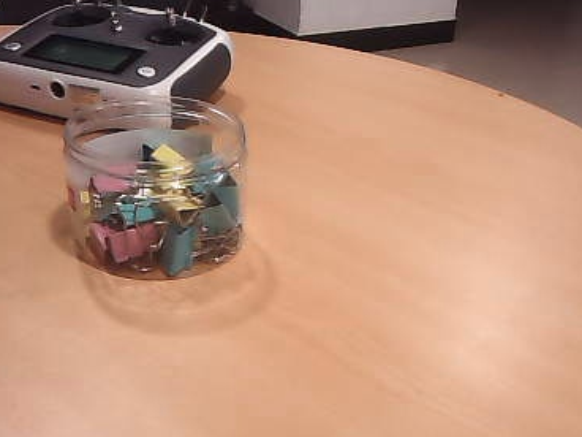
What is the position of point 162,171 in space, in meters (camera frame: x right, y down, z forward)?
(-0.065, -0.023, 0.366)

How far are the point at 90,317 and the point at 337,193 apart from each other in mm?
199

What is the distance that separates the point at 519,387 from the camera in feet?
1.064

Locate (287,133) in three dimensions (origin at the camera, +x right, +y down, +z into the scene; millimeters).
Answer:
(-3, -67, 575)

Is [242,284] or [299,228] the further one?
[299,228]

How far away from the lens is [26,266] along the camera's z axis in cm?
38.6

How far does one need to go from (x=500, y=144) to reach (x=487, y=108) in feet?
0.276

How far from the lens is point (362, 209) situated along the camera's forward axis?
467 mm

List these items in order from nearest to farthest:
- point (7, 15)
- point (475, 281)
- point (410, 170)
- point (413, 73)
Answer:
1. point (475, 281)
2. point (410, 170)
3. point (413, 73)
4. point (7, 15)

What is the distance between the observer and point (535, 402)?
316 millimetres

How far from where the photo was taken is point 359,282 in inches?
15.42

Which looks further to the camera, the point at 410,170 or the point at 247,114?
the point at 247,114

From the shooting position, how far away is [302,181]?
500mm

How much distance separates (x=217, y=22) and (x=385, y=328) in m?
3.478

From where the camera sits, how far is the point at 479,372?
0.331 meters

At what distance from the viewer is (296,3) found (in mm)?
3314

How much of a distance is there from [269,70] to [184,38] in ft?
0.435

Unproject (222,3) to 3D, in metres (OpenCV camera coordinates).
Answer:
(-0.341, -1.061, 3.653)

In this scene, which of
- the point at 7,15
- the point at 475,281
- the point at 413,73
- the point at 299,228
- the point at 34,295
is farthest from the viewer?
the point at 7,15

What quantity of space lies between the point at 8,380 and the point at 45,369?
0.050 ft

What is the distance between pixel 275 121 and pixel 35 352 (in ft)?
1.063

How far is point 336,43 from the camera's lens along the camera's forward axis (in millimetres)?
3460

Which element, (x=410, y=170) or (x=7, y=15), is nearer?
(x=410, y=170)
